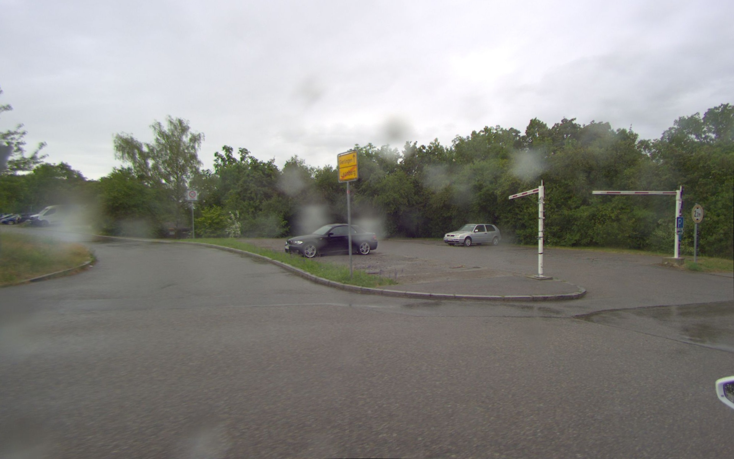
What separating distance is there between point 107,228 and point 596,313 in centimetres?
3900

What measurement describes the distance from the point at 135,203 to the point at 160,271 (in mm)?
28863

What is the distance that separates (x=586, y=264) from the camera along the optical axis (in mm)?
12643

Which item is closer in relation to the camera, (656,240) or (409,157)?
(656,240)

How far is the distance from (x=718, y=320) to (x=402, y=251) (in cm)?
1186

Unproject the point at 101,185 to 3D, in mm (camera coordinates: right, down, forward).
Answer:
(-24079, -4046, 33716)

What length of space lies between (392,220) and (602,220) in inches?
630

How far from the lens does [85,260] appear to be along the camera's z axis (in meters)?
10.6

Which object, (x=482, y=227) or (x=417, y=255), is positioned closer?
(x=417, y=255)

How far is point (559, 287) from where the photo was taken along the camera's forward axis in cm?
849

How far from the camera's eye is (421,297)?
7.56m

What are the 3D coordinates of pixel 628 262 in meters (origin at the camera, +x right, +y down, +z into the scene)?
(9.16, 1.05, 13.31)

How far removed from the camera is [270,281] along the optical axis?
8869 mm

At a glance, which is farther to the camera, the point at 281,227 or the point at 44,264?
the point at 281,227

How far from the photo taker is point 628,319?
6327 mm

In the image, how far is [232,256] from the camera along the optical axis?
44.3 feet

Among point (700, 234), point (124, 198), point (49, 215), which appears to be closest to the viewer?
point (700, 234)

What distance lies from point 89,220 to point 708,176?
146ft

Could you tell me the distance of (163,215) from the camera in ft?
116

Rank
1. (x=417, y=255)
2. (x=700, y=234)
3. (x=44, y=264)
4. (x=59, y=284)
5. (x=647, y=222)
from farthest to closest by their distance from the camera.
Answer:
(x=647, y=222) > (x=700, y=234) > (x=417, y=255) > (x=44, y=264) > (x=59, y=284)

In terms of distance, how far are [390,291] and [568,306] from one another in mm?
3471

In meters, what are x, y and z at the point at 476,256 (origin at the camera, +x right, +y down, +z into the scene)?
(4.38, 0.93, 15.42)

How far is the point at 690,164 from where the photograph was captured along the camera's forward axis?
2017 cm
